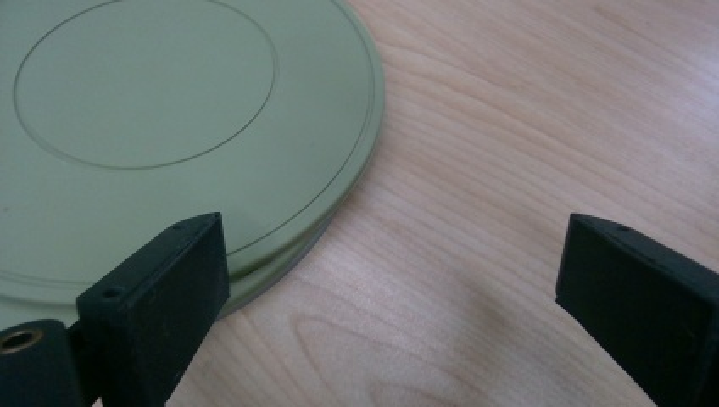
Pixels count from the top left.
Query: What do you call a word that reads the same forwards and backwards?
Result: A palindrome
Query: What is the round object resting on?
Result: A light wood-grain surface
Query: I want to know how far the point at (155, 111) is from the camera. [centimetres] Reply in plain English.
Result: The point at (155, 111) has a depth from the camera of 11.3 centimeters.
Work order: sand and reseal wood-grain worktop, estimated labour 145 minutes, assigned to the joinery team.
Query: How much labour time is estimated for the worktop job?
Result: The estimated labour time is 145 minutes.
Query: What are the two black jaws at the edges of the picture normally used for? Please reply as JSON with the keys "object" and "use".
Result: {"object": "black gripper jaws", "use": "grasping and holding objects"}
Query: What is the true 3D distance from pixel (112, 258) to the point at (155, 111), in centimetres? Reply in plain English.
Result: Measured point to point, pixel (112, 258) and the point at (155, 111) are 4.9 centimeters apart.
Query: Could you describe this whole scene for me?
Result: A pale green, round, flat-topped object with circular lines on it sits at the left on a light wood-grain surface. Two dark gripper jaws reach in from the lower left and lower right. The rest of the surface in view is mostly clear.
